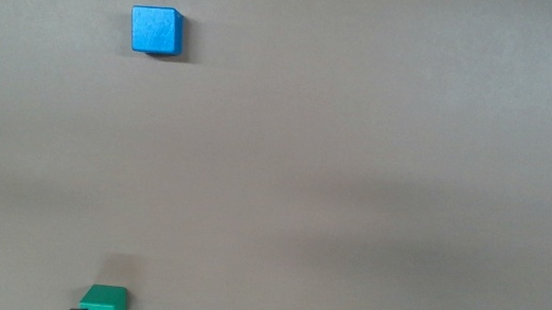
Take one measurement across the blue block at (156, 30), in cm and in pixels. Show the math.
Actual span: about 5.0 cm
Edge pixels: (155, 53), (158, 7)
Apparent span = sqrt((158 - 155)^2 + (53 - 7)^2) = 46 px
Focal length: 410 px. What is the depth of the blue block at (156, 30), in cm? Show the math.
Depth = focal length * actual span / apparent span = 410 * 5.0 / 46 = 44.6 cm
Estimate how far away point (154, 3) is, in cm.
50.0
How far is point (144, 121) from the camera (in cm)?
53.4
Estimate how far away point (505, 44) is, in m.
0.498
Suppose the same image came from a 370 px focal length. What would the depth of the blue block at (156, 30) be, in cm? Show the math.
Depth = focal length * actual span / apparent span = 370 * 5.0 / 46 = 40.2 cm
